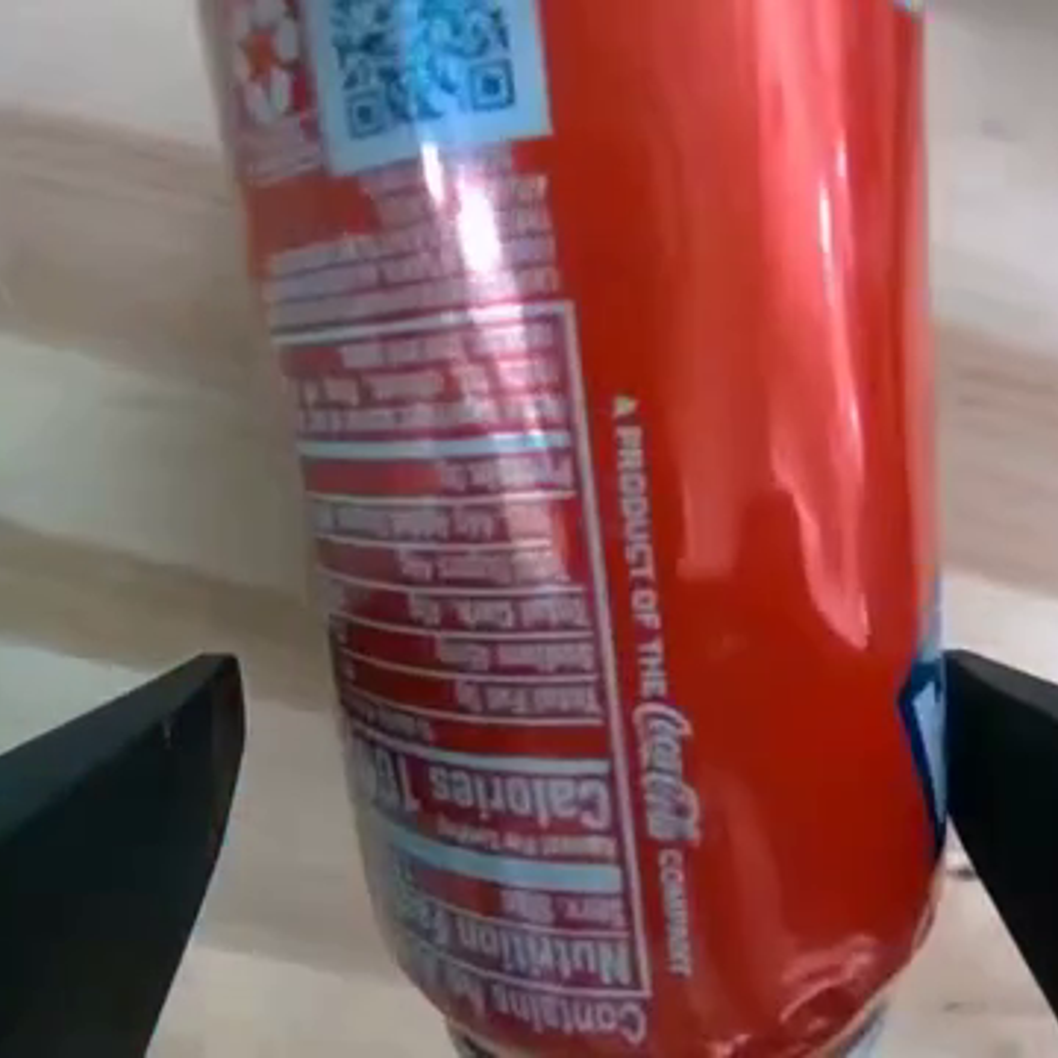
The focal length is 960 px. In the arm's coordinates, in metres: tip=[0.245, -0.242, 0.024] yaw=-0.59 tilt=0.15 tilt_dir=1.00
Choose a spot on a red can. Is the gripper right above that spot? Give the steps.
Red can: at (621, 504)
Spot straight below the gripper: (599, 692)
Error right in the picture ≈ -0.001 m
Error up in the picture ≈ 0.027 m
Picture right, in the arm's axes = (cos(yaw), sin(yaw)) = (cos(-0.59), sin(-0.59)) = (0.831, -0.556)
Picture up, in the arm's axes = (-sin(yaw), cos(yaw)) = (0.556, 0.831)
Move = error right × picture right + error up × picture up = -0.001 × (0.831, -0.556) + 0.027 × (0.556, 0.831) = (0.014, 0.023) m
Goal = tip + move = (0.245, -0.242) + (0.014, 0.023) = (0.259, -0.219) m
Distance to move = √(0.014² + 0.023²) = 0.027 m
Lined up (within 0.02 m)? 0.027 ≥ 0.02, so no
